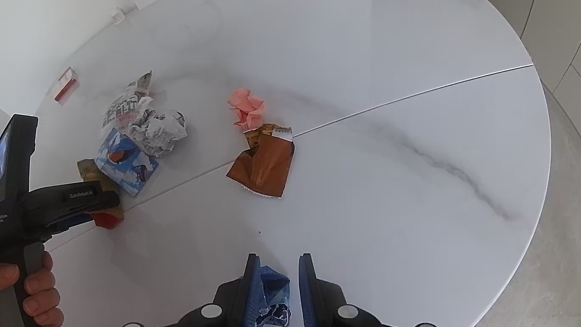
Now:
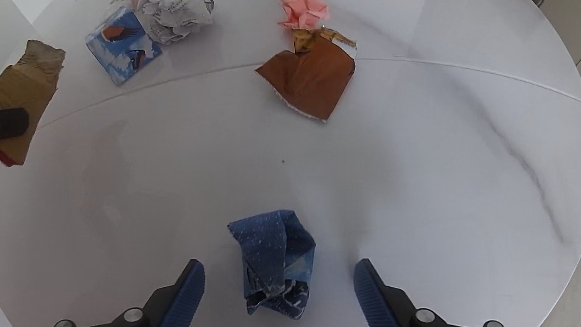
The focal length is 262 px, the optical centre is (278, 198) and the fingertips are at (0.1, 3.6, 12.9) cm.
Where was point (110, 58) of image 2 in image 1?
[120, 176]
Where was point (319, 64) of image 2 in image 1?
[267, 157]
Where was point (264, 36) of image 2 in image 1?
[227, 133]
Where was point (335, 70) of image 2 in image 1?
[280, 156]
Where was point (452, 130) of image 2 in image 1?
[377, 170]
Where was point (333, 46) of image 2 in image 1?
[274, 138]
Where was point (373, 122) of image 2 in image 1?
[314, 186]
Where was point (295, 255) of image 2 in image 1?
[277, 290]
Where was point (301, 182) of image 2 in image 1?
[273, 243]
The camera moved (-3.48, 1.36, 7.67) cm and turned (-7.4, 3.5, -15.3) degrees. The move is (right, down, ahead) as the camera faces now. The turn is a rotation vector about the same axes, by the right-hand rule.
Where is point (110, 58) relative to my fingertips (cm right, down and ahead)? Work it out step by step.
In image 1: (120, 176)
Lens distortion: too large to triangulate
Estimated depth ≈ 16.8 cm
Right of the camera ≈ -14.6 cm
Down from the camera ≈ -12.1 cm
Offset = (right, down, depth) - fingertips = (-14.6, -12.1, 16.8) - (0.1, 3.6, 12.9) = (-14.7, -15.7, 3.9) cm
If I closed now, would that point be between the fingertips? no
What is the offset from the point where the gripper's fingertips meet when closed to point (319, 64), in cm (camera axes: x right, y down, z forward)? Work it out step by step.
In image 1: (267, 157)
Lens distortion: too large to triangulate
Estimated depth ≈ 14.4 cm
Right of the camera ≈ 2.5 cm
Down from the camera ≈ -8.2 cm
Offset = (right, down, depth) - fingertips = (2.5, -8.2, 14.4) - (0.1, 3.6, 12.9) = (2.4, -11.8, 1.5) cm
If I closed now, would that point be between the fingertips? no
